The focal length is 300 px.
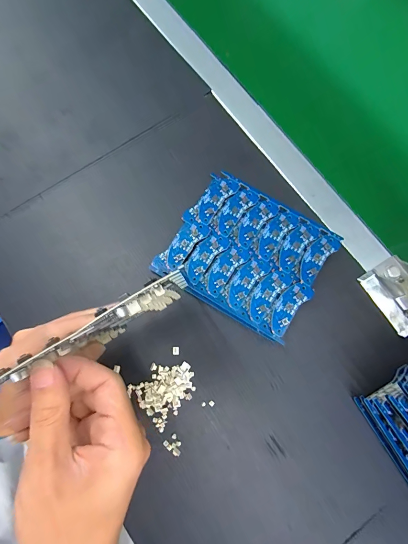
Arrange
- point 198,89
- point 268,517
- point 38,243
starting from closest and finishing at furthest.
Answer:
point 268,517 → point 38,243 → point 198,89

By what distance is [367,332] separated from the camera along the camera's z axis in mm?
336

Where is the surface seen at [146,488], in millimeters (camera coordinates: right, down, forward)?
(-56, 213, 282)

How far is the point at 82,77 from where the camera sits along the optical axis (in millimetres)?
423

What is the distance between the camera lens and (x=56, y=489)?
0.460 ft

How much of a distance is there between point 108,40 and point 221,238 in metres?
0.34

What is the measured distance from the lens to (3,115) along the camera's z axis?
41.1cm

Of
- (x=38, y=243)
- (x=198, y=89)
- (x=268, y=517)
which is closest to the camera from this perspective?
(x=268, y=517)

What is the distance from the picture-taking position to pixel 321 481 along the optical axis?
0.29 m

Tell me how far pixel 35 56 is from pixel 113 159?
20.5 centimetres

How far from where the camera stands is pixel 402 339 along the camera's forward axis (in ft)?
1.09

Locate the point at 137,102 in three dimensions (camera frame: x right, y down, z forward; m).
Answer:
(-0.087, -0.217, 0.405)

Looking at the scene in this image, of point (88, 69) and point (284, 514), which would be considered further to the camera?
point (88, 69)

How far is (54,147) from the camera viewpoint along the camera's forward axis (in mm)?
386

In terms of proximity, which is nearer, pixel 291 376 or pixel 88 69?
pixel 291 376

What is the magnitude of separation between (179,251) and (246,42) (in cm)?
90.1

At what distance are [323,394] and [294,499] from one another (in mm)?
105

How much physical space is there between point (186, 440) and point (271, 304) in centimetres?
16.6

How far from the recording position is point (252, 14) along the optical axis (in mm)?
905

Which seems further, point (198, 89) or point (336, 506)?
point (198, 89)

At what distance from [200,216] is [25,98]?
11.80 inches

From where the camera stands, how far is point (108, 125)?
395 mm

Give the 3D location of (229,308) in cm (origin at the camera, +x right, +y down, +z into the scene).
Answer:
(2.7, 4.1, 32.6)
